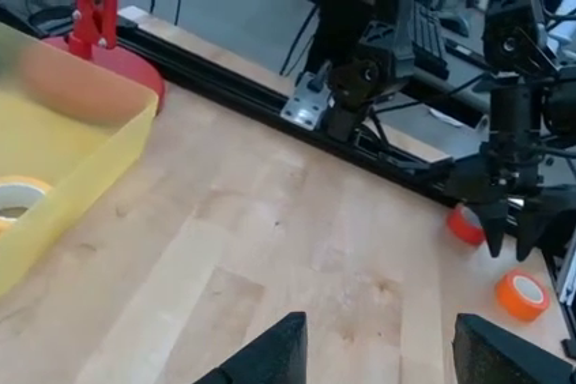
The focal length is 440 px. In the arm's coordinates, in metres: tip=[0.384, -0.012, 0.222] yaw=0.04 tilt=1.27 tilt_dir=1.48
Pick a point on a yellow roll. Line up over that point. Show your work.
Yellow roll: at (11, 192)
Where the gripper would land: below the picture
Gap right in the picture: about -0.207 m
Gap up in the picture: about 0.220 m
Picture right, in the arm's axes = (cos(yaw), sin(yaw)) = (cos(0.04), sin(0.04)) = (0.999, 0.040)
Picture up, in the arm's axes = (-sin(yaw), cos(yaw)) = (-0.040, 0.999)
Move = gap right * picture right + gap up * picture up = -0.207 * (0.999, 0.040) + 0.220 * (-0.040, 0.999) = (-0.216, 0.211) m
New position = tip + move = (0.384, -0.012) + (-0.216, 0.211) = (0.168, 0.199) m
Length of the move = sqrt((-0.216)^2 + 0.211^2) = 0.302 m
Lined up before moving (within 0.02 m)? 0.302 >= 0.02, so no
